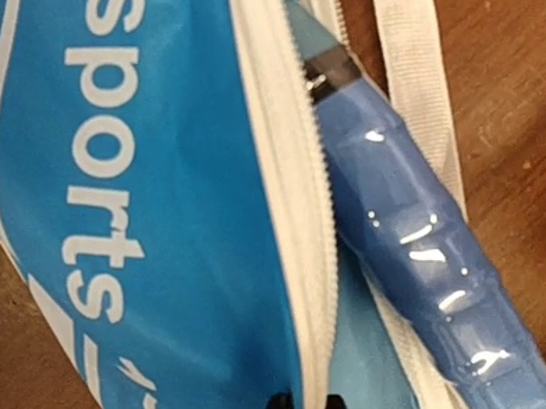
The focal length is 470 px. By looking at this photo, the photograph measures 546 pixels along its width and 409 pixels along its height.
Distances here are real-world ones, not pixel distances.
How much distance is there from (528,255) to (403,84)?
0.232ft

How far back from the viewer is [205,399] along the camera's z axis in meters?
0.127

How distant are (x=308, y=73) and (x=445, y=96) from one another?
56 millimetres

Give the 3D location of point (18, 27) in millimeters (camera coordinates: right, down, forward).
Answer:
(-76, -51, 117)

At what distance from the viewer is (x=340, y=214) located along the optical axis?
3.94 inches

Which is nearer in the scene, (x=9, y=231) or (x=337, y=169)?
(x=337, y=169)

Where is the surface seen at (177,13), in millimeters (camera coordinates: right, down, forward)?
(-24, -47, 107)

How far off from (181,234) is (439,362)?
2.81 inches

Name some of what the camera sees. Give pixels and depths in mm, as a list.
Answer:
- handle (442, 285): 99 mm

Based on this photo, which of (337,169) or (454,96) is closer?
(337,169)

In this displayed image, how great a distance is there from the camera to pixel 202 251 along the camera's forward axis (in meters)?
0.113

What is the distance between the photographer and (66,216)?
0.400 feet

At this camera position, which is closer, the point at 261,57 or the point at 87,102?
the point at 261,57

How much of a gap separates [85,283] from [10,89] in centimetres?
6.0

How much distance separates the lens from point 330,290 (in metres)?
0.083

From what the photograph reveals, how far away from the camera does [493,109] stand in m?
0.130

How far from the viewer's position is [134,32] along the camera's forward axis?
4.45 inches

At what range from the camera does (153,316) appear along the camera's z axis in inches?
4.82
